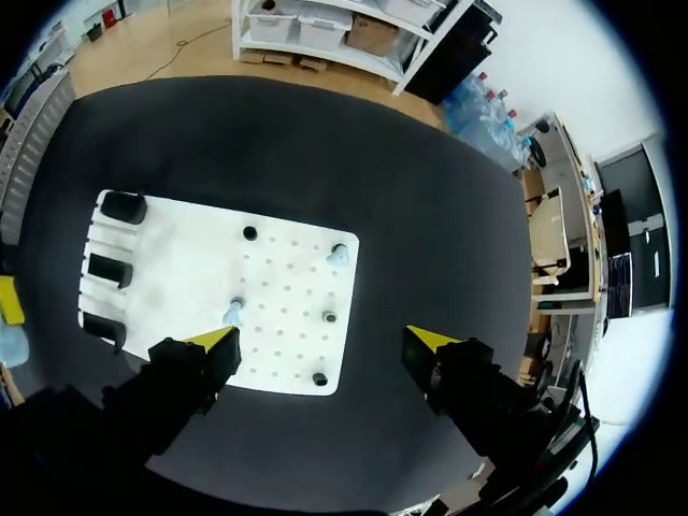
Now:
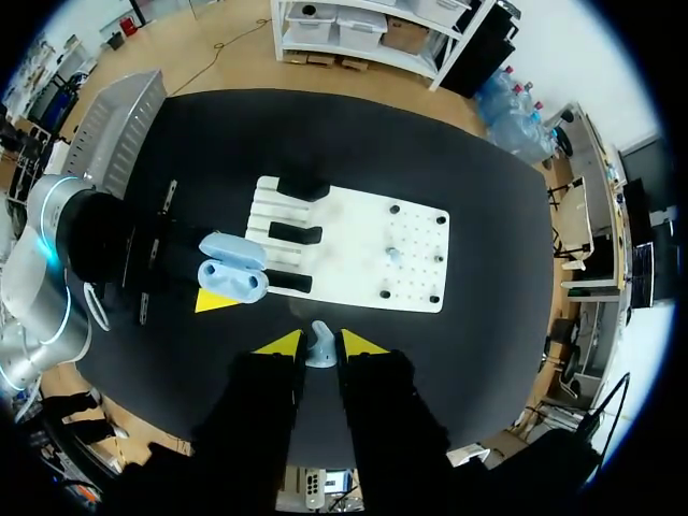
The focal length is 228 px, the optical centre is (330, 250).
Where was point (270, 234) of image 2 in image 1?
[89, 270]
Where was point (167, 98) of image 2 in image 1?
[75, 100]
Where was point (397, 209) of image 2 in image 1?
[253, 232]
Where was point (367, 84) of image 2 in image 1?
[323, 85]
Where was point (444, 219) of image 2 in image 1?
[345, 249]
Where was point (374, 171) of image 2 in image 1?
[234, 172]
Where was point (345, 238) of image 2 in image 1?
[174, 278]
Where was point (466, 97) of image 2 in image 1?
[432, 103]
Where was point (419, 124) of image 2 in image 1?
[331, 102]
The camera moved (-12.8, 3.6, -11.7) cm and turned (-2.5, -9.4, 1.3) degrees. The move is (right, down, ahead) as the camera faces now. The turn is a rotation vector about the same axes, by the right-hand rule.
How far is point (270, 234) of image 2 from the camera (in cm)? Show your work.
In image 1: (89, 270)
Lens distortion: too large to triangulate
Depth by eye ≈ 27.2 cm
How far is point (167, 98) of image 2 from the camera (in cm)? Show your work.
In image 1: (75, 100)
Lens distortion: too large to triangulate
Depth by eye ≈ 30.3 cm
